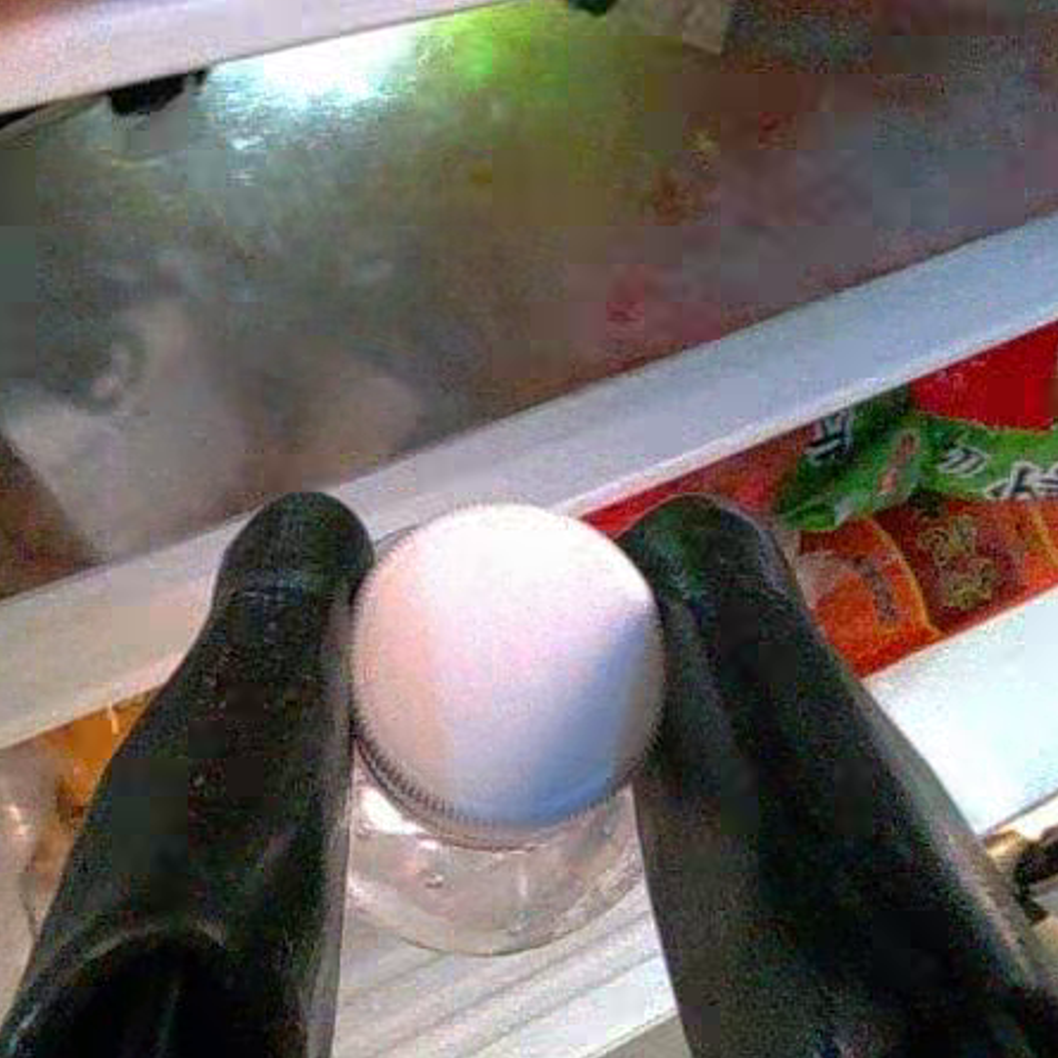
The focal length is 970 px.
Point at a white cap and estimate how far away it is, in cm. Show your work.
Location: (507, 645)
Opposite edges: (508, 505), (508, 840)
Apparent size = 840 − 505 = 335 px
Real size ≈ 2.9 cm
Distance from the camera = focal length × real size ÷ apparent size = 970 × 2.9 ÷ 335 = 8.4 cm
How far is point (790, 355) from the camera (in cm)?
31.5
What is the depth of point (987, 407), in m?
0.397
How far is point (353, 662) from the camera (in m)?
0.082
